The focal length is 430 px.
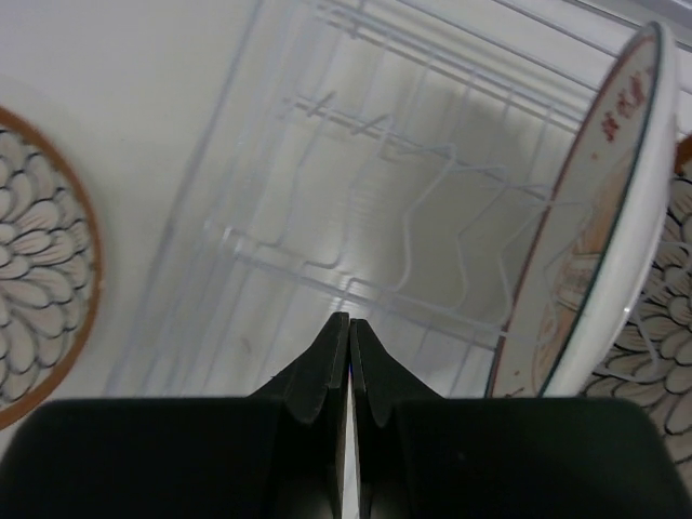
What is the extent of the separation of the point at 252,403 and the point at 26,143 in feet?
0.936

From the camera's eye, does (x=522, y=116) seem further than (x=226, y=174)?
Yes

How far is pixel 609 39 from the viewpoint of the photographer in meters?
0.319

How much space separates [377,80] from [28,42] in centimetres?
22.6

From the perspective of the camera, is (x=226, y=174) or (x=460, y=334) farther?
(x=460, y=334)

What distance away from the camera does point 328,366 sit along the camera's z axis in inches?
3.67

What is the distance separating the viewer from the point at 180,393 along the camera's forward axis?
0.281 metres

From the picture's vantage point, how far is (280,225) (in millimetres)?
289

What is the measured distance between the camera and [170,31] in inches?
11.00

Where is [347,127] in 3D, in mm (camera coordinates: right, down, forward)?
(-4, -96, 295)

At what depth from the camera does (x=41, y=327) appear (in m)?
0.260

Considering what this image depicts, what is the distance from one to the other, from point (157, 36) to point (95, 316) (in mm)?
185

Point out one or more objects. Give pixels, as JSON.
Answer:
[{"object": "upright plate", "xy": [588, 250]}]

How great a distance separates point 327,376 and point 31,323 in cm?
26.1

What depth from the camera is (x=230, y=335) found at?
285 mm

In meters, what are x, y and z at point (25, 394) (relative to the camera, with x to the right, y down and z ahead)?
(-0.194, 0.076, 0.248)

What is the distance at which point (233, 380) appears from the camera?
0.937 feet

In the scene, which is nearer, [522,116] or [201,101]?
[201,101]
